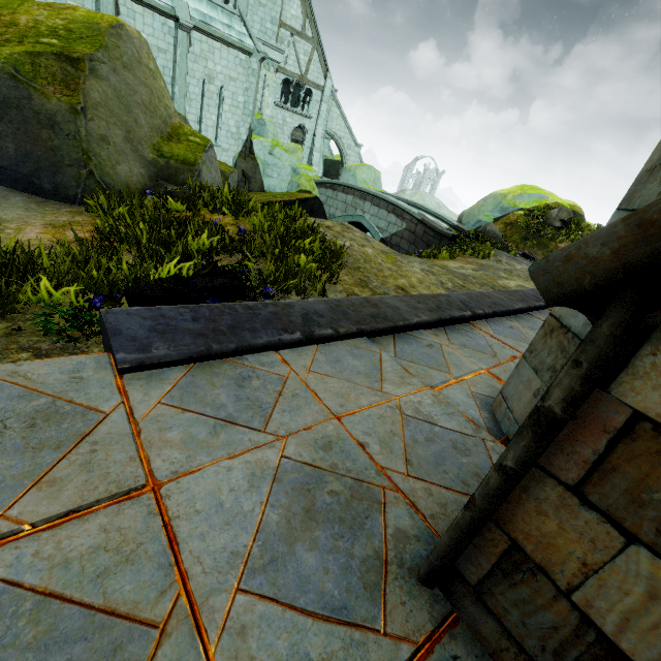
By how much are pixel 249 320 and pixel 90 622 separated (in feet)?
6.77

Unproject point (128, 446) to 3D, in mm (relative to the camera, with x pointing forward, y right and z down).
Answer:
(1607, -982, 565)

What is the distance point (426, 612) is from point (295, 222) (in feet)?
17.5

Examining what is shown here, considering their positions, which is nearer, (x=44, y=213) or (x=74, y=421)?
(x=74, y=421)

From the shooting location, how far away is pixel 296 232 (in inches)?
203

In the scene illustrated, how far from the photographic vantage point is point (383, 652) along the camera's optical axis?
1192 millimetres

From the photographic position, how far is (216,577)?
4.09 ft

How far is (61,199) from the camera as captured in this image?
18.6 feet

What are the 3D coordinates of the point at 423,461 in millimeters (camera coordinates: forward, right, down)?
(2082, 589, 823)

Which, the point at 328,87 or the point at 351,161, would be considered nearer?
the point at 328,87

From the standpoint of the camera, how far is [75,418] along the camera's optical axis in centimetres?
166

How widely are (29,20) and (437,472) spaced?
10849 millimetres

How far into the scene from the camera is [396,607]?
1.33 m

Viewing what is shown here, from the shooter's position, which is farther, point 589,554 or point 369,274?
point 369,274

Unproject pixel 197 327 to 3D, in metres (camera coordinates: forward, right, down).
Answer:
(2.54, -1.02, -0.02)

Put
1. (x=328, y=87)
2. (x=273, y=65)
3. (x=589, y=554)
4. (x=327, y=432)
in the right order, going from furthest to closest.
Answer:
(x=328, y=87), (x=273, y=65), (x=327, y=432), (x=589, y=554)

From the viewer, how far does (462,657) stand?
125 cm

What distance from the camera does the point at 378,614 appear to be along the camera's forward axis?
1.29 meters

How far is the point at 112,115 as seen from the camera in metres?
6.59

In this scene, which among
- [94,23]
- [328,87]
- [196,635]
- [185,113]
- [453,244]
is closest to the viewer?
[196,635]

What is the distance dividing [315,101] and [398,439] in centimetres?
3067

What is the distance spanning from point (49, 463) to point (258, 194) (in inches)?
388

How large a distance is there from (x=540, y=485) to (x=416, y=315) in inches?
122
